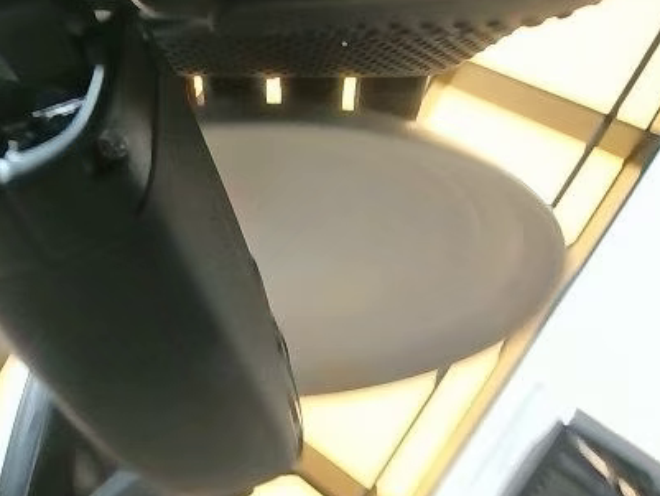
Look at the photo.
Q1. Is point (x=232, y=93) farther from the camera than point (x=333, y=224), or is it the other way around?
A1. Point (x=333, y=224)

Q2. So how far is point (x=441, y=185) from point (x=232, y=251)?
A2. 0.084 meters

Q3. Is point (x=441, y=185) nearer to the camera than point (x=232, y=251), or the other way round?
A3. Point (x=232, y=251)

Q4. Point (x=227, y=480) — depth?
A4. 0.083 meters

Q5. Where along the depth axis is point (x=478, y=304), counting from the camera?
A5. 0.212 meters

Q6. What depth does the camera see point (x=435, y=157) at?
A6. 0.132 meters

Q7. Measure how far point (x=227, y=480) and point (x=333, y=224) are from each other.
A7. 0.077 meters

